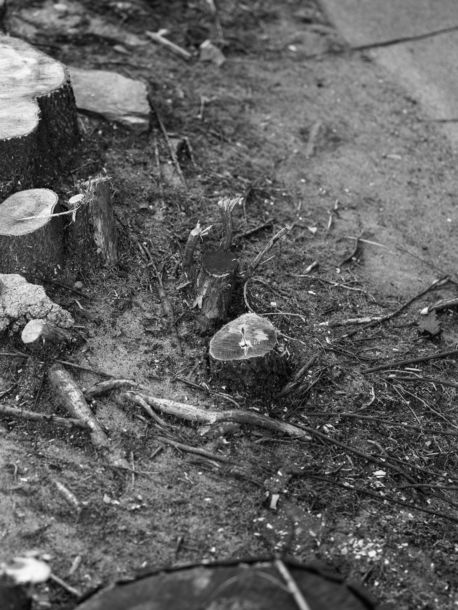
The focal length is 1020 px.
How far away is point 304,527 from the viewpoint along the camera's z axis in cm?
271

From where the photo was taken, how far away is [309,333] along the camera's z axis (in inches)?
132

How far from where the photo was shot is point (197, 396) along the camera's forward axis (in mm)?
3069

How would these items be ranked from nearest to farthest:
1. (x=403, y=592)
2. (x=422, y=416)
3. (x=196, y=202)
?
1. (x=403, y=592)
2. (x=422, y=416)
3. (x=196, y=202)

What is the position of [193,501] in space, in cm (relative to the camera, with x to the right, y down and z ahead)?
(-10, 53, 276)

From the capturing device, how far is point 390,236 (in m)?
3.94

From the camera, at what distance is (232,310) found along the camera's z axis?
333cm

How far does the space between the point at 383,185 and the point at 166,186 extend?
926 mm

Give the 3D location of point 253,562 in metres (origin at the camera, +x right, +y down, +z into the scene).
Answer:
(0.05, 0.53, 2.09)

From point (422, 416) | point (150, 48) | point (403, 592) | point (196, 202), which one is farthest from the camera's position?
point (150, 48)

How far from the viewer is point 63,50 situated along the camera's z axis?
4.55m

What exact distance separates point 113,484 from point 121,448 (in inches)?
5.5

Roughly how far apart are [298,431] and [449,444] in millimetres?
465

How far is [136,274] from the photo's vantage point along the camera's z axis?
3492 mm

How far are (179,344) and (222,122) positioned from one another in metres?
1.49

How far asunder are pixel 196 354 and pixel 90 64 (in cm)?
186

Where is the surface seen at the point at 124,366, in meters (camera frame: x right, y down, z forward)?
(-0.33, 0.19, 3.16)

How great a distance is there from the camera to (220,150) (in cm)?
423

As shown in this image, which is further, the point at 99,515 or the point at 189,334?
the point at 189,334

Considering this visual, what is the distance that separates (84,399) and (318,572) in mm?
1115

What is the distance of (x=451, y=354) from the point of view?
3.39 metres

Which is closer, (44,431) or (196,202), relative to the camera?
(44,431)

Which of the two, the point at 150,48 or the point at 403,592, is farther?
the point at 150,48
